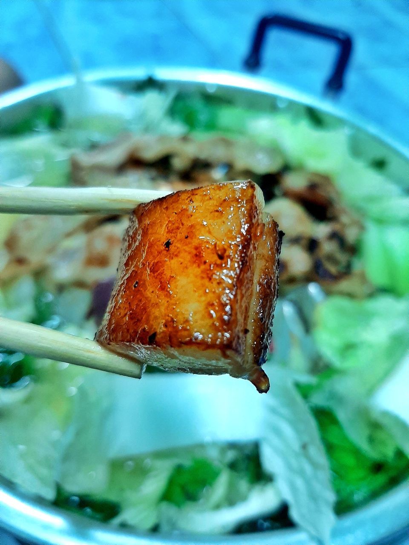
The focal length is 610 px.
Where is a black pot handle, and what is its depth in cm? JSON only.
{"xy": [309, 30], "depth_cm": 39.4}
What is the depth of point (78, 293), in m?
0.347
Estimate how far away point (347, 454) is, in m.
0.308
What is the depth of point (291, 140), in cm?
40.9
